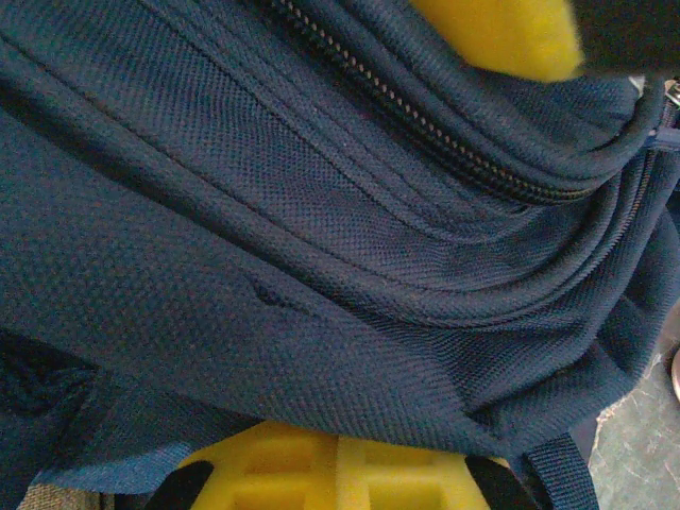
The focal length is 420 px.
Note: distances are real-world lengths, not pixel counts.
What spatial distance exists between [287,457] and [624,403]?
165 mm

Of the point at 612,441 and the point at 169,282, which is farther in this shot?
the point at 612,441

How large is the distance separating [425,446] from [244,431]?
31 millimetres

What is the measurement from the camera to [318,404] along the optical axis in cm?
6.2

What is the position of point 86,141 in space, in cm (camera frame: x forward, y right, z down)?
(6.4, -3.8, -1.8)

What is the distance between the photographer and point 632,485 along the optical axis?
0.162m

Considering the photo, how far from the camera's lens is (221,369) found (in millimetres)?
61

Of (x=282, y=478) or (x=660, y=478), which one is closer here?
(x=282, y=478)

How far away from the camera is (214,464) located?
0.207ft

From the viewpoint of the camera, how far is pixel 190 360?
0.197 ft

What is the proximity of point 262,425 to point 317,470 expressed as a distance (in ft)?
0.058

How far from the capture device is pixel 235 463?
6.4 centimetres

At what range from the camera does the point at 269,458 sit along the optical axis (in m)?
0.069

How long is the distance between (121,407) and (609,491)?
0.176 m

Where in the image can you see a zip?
[425,128]

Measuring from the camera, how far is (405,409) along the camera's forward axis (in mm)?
64

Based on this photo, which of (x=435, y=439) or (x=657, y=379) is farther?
(x=657, y=379)

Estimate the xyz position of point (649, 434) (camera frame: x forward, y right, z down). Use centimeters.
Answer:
(17.0, 12.9, 7.3)
